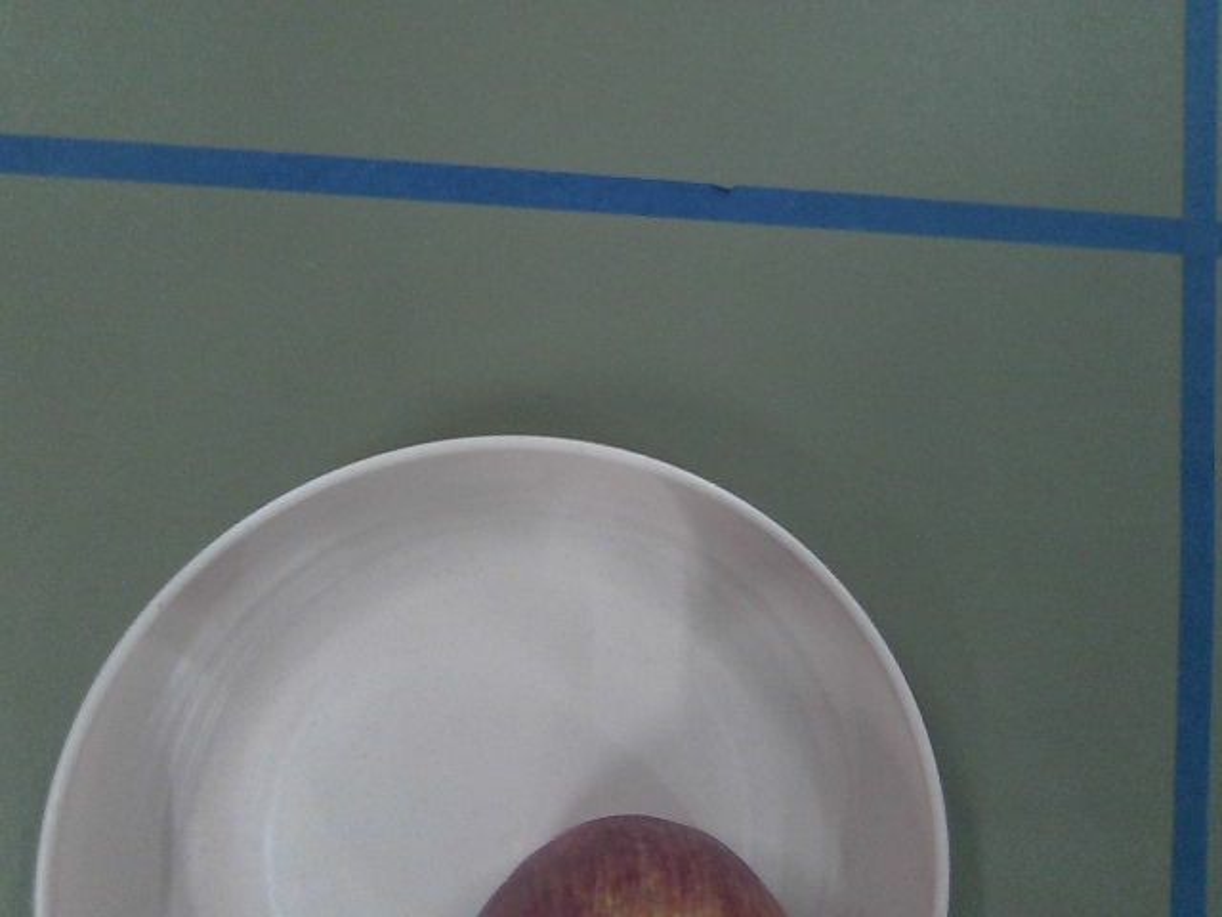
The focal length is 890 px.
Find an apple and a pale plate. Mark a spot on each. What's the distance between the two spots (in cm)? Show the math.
Apple: at (631, 875), depth ~ 19.0 cm
Pale plate: at (478, 648), depth ~ 22.1 cm
Gap in the image plane ~ 5.7 cm
Depth gap = 22.1 - 19.0 = 3.1 cm
Distance = sqrt(gap in the image plane**2 + depth gap**2) = sqrt(5.7**2 + 3.1**2) = 6.5 cm
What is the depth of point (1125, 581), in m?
0.238
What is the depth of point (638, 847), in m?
0.198
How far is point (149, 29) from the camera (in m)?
0.225
